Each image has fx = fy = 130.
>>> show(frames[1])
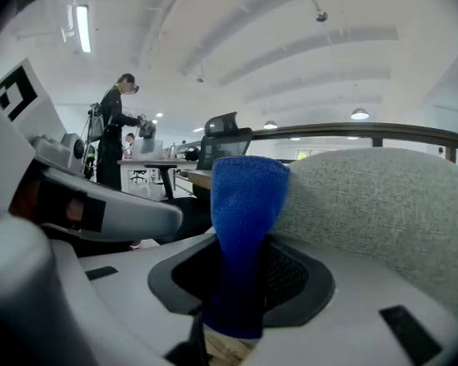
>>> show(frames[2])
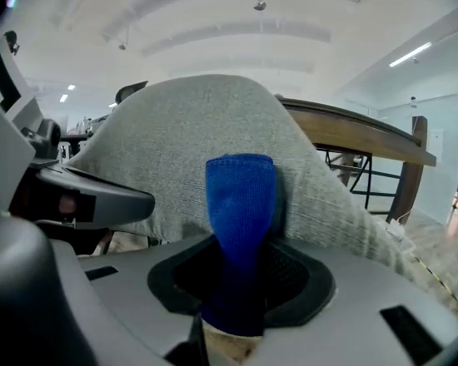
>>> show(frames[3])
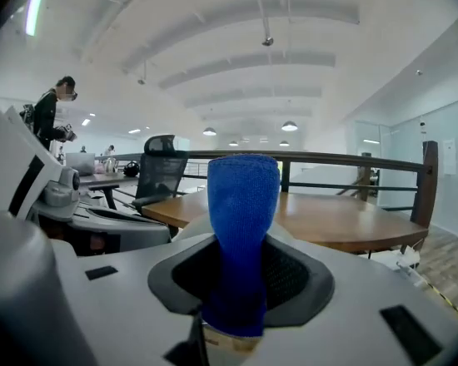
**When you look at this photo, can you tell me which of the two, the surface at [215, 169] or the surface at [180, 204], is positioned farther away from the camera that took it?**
The surface at [180, 204].

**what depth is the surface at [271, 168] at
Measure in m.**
0.09 metres.

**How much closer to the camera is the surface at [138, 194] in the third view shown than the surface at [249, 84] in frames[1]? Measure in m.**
2.58 metres.

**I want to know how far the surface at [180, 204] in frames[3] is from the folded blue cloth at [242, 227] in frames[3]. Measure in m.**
0.46 metres.

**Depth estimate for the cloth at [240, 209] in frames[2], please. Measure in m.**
0.08 metres.

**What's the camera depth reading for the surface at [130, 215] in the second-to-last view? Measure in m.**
0.10 metres.

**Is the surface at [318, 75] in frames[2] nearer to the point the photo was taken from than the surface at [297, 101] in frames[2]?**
No.

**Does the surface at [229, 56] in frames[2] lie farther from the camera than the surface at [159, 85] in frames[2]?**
Yes.

